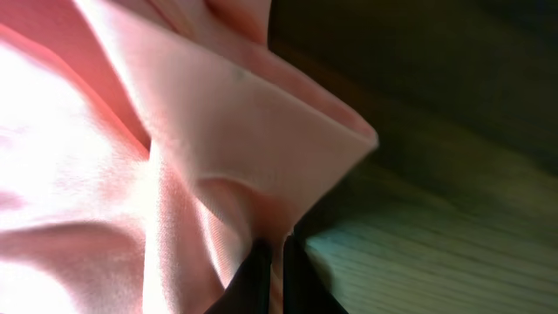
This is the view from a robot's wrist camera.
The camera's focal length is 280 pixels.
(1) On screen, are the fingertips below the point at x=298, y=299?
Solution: no
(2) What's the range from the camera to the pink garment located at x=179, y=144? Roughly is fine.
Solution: approx. 9 centimeters
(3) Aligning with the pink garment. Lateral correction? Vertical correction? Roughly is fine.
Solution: 3 centimeters to the left, 4 centimeters up
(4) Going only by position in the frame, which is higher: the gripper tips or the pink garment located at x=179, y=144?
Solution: the pink garment located at x=179, y=144
